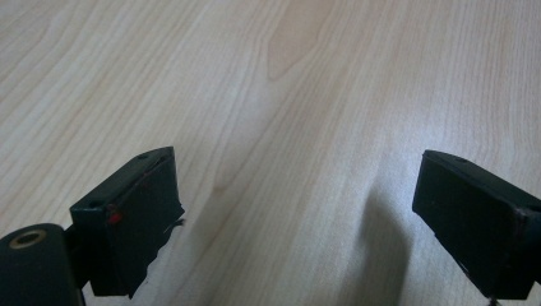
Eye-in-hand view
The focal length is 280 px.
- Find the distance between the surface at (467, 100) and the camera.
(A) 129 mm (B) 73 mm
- (A) 129 mm
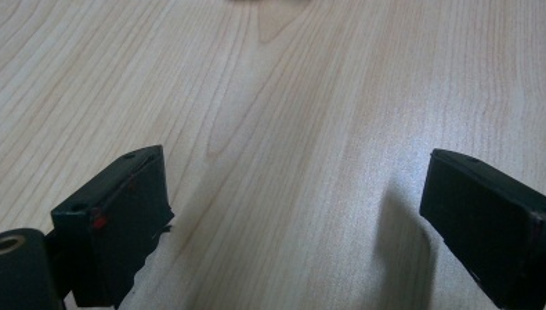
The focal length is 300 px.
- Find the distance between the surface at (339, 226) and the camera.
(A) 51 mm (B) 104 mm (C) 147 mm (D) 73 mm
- (B) 104 mm
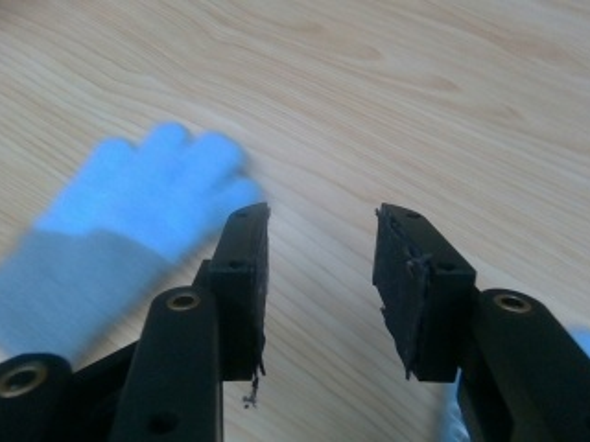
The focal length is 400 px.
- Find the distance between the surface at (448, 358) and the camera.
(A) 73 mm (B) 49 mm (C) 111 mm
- (A) 73 mm
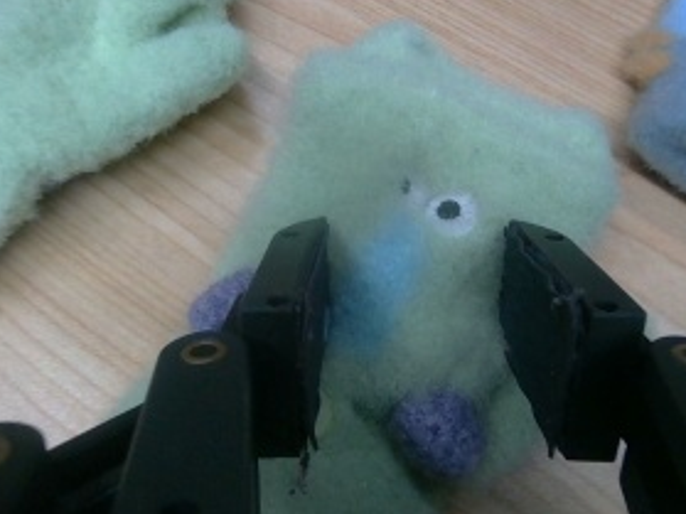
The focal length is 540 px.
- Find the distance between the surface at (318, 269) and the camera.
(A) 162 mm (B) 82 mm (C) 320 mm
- (B) 82 mm
